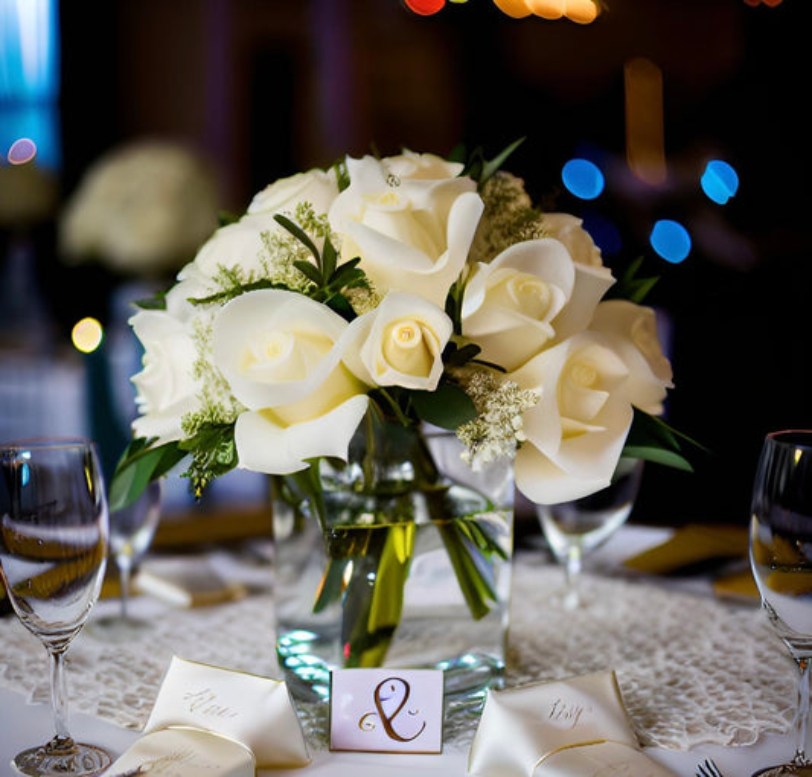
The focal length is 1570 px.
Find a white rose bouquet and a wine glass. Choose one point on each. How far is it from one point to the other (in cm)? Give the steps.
White rose bouquet: pixel (399, 332), depth: about 81.8 cm
Wine glass: pixel (588, 523), depth: about 110.4 cm
Gap in the image plane: about 18.1 cm
Depth gap = 110.4 - 81.8 = 28.6 cm
Straight-line distance = sqrt(gap in the image plane^2 + depth gap^2) = sqrt(18.1^2 + 28.6^2) = 33.8 cm
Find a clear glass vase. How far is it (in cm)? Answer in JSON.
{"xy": [395, 564], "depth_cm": 90.1}
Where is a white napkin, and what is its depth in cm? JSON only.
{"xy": [223, 721], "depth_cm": 84.0}
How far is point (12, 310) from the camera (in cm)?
344.8
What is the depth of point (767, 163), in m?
3.006
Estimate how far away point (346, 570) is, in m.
0.903
